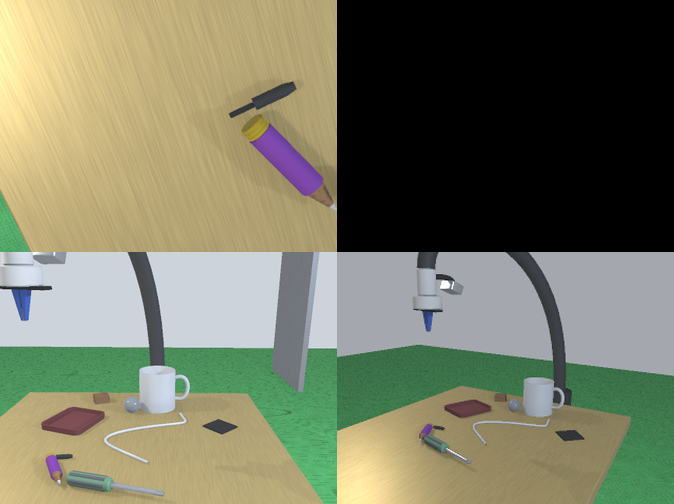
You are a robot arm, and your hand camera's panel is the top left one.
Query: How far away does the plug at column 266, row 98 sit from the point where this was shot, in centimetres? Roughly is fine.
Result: Around 34 cm.
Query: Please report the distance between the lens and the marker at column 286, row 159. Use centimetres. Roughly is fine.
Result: Around 34 cm.
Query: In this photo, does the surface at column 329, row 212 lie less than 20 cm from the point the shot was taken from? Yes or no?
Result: No.
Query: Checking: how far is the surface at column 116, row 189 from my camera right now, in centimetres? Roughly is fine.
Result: Around 37 cm.
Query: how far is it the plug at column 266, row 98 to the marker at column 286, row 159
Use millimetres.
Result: Around 43 mm.
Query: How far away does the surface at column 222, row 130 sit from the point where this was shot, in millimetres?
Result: Around 359 mm.
